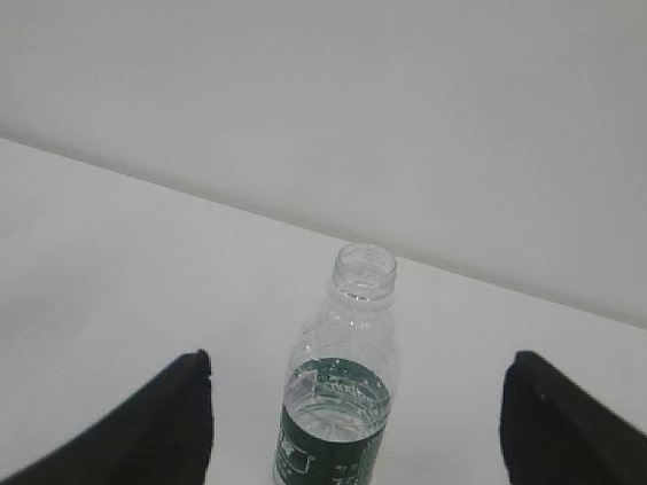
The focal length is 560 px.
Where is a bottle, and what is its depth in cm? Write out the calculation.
Location: (341, 367)
Edge pixels: (287, 369), (391, 397)
Size in pixels = √((391 − 287)² + (397 − 369)²) = 108 px
Real size ≈ 5.6 cm
Distance = focal length × real size / size in pixels = 560 × 5.6 / 108 = 29.0 cm
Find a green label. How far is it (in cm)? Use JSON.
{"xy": [328, 472], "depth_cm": 29.8}
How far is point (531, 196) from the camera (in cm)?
53.1
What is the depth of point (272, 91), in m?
0.55
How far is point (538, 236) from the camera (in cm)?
55.1
